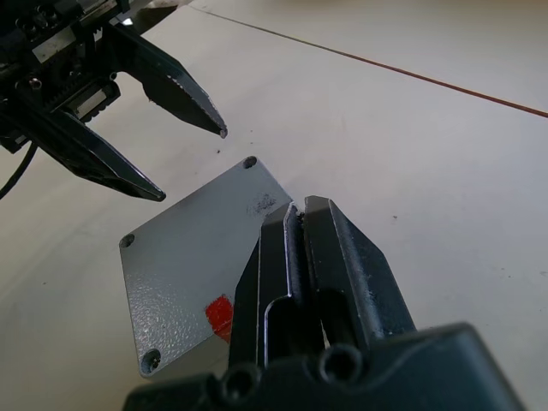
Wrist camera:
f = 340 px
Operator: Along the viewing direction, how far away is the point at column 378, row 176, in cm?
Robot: about 19 centimetres
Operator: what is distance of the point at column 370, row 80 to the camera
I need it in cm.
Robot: about 26 centimetres
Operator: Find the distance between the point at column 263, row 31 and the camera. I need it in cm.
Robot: about 37 centimetres
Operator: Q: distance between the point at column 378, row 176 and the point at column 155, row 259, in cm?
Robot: about 13 centimetres
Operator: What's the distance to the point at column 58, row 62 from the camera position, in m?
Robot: about 0.14 metres
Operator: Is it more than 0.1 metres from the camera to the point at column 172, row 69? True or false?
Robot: true
